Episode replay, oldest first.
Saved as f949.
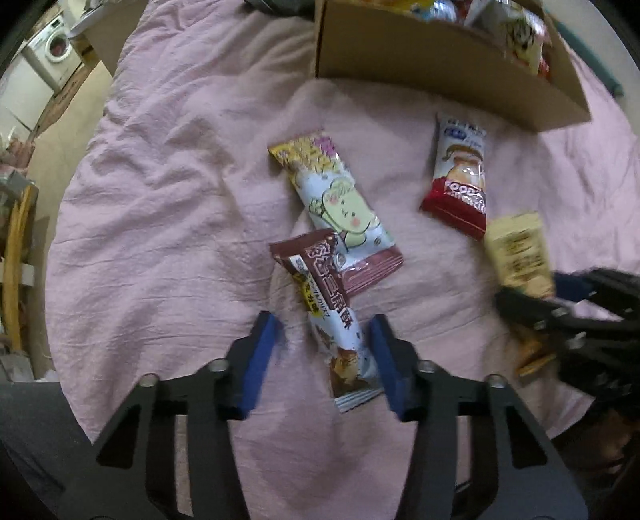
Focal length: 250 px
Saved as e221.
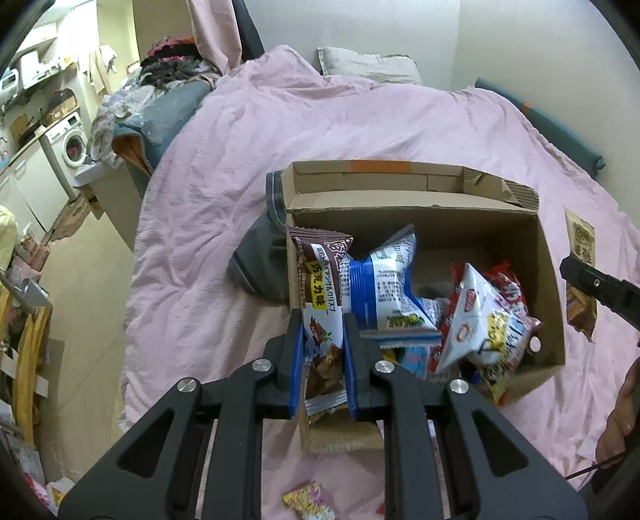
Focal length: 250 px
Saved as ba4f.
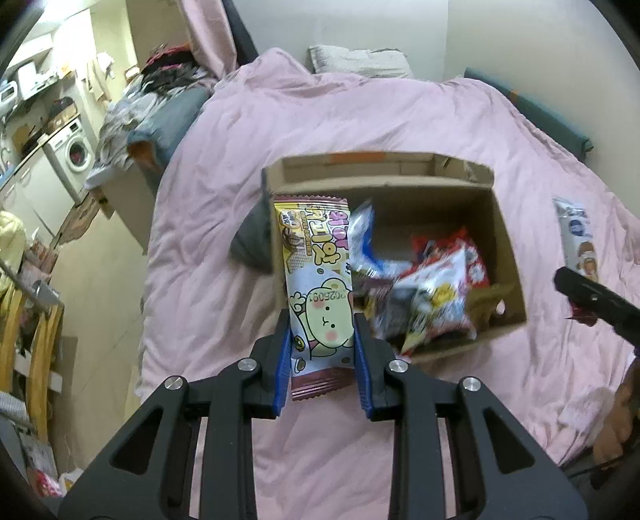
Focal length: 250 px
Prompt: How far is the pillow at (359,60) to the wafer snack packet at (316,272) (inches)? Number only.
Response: 62.2

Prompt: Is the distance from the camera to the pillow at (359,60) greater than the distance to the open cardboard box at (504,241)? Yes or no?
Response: yes

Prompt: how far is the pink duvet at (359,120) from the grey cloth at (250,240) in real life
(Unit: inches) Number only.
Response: 22.3

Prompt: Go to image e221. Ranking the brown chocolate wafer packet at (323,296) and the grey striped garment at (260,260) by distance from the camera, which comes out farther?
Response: grey striped garment

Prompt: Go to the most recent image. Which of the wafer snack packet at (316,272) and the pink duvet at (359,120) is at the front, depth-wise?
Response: wafer snack packet

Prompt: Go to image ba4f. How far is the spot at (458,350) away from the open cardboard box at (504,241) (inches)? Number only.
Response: 6.0

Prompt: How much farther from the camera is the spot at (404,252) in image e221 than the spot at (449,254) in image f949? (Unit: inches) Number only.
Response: 2.4

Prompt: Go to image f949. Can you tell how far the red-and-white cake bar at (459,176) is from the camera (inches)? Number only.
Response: 5.1

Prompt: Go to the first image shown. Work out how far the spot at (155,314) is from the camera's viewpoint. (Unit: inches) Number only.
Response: 4.5

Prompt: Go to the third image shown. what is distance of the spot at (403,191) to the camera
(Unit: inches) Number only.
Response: 10.4

